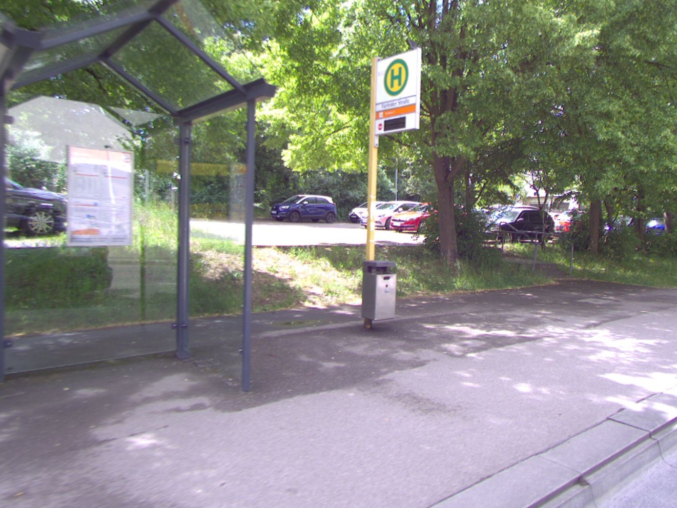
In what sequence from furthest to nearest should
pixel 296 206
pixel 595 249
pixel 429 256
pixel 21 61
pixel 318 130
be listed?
pixel 296 206, pixel 595 249, pixel 318 130, pixel 429 256, pixel 21 61

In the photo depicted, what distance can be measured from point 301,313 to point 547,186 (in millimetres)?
9256

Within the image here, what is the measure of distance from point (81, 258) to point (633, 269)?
15.7 m

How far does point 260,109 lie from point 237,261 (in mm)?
6512

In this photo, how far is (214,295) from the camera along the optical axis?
25.2 feet

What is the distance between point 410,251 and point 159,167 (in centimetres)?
731

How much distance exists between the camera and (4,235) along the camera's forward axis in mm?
4215

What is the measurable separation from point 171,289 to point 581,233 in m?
15.9

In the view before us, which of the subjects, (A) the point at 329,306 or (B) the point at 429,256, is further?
(B) the point at 429,256

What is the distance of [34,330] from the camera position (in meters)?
6.18

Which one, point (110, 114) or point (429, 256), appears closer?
point (110, 114)

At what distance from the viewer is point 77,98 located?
22.0 feet

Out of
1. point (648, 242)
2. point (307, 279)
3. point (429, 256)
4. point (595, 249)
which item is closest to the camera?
point (307, 279)

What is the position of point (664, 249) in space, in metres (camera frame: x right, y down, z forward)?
(13.96, -0.17, 21.01)

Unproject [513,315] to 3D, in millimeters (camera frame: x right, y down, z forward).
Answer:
(2670, 905, 7650)

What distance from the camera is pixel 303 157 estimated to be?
50.1 feet

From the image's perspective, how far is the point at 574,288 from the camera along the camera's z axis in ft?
37.9

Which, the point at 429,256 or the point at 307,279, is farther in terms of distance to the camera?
the point at 429,256

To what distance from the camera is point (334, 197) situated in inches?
1347

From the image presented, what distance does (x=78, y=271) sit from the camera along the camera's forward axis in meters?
8.36

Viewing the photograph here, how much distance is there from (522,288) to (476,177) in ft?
13.2

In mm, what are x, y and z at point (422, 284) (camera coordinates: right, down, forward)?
(1789, 625, 10773)

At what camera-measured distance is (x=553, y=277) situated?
13.1 meters
